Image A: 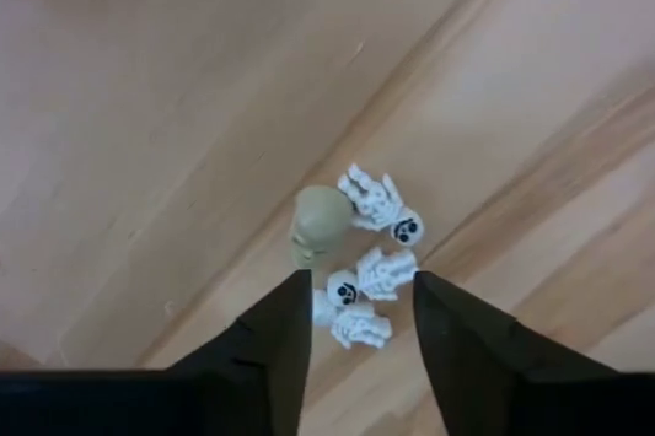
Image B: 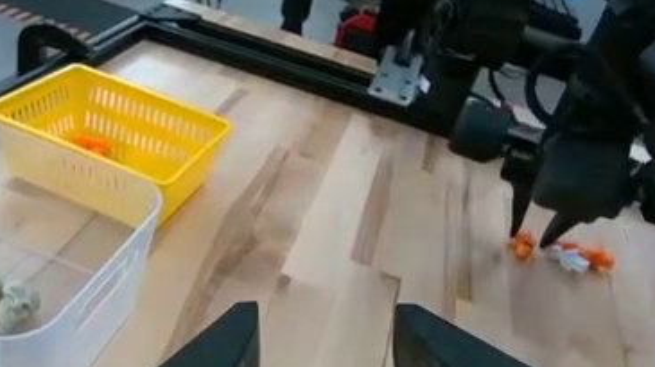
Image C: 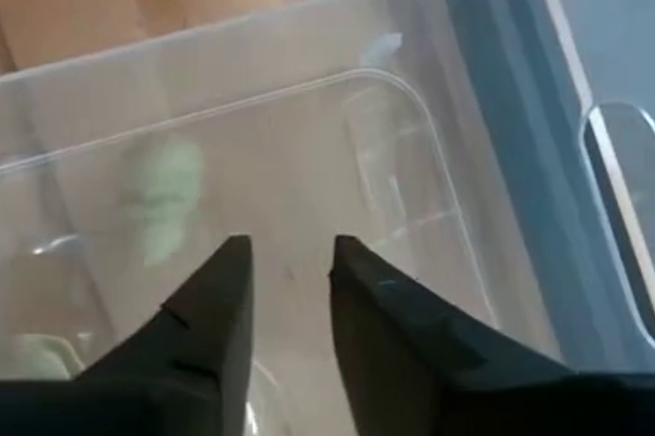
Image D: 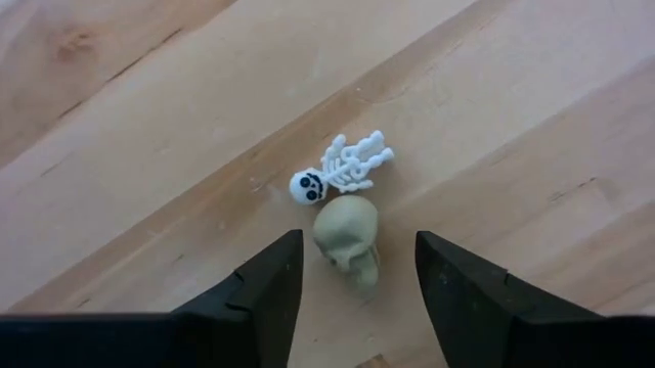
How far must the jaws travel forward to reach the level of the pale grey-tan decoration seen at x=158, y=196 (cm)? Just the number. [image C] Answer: 5.2
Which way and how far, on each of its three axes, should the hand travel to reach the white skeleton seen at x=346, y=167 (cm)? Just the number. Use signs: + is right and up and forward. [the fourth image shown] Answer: -0.5, 2.5, 0.5
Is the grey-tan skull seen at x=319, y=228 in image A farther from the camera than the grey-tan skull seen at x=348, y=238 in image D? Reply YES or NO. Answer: YES
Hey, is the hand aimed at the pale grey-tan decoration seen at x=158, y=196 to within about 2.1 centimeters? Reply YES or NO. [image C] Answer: NO
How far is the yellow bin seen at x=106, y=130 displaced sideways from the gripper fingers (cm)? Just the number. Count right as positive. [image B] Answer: -15.8
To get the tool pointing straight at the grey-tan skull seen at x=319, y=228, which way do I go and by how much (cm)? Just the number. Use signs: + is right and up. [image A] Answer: -1.3, 1.0
